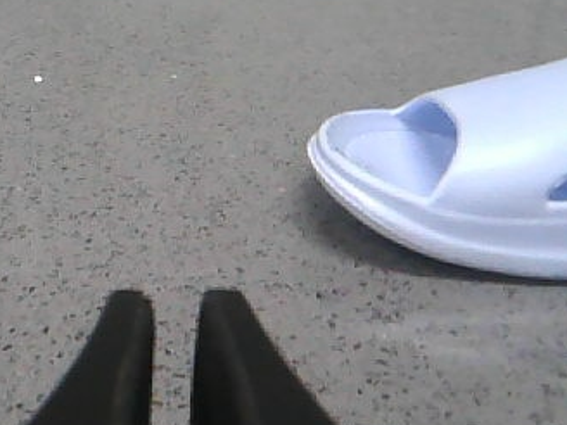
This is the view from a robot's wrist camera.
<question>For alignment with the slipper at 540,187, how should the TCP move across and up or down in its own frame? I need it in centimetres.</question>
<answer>12.0 centimetres to the right and 4.9 centimetres down</answer>
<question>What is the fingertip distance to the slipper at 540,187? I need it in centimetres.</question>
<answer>19.9 centimetres</answer>
